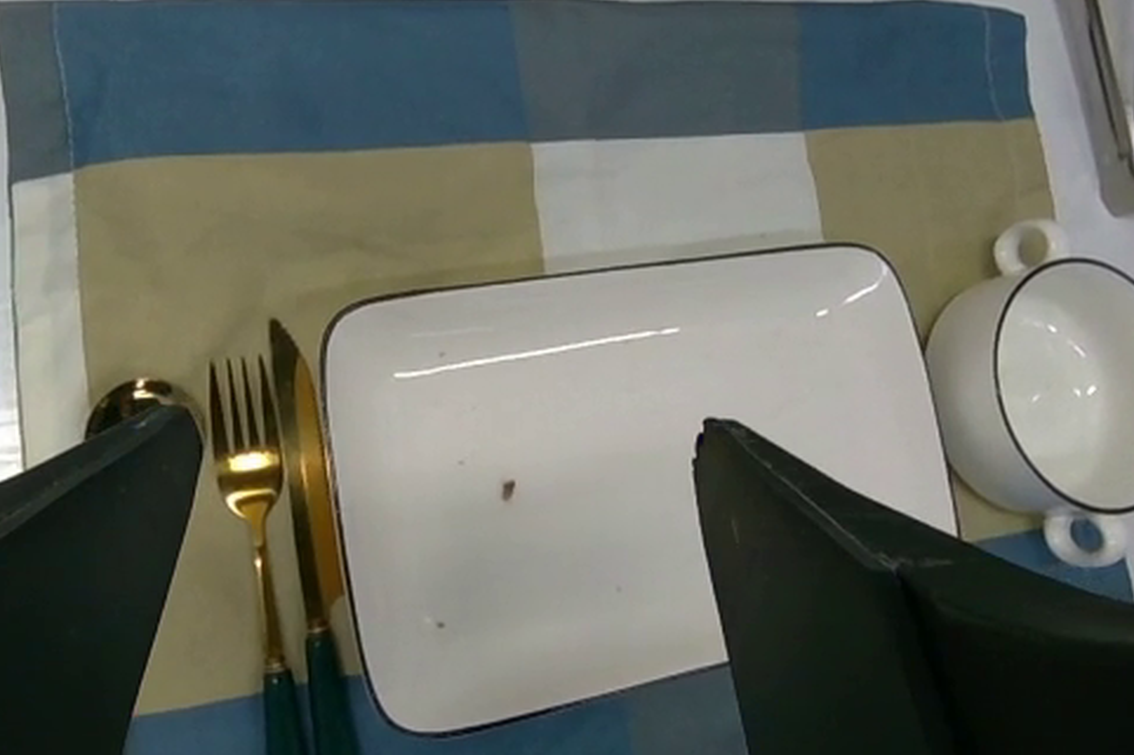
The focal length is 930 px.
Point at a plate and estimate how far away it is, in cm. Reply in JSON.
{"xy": [643, 441], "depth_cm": 36.8}
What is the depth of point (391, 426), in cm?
33.9
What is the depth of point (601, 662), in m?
0.339
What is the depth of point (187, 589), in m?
0.321
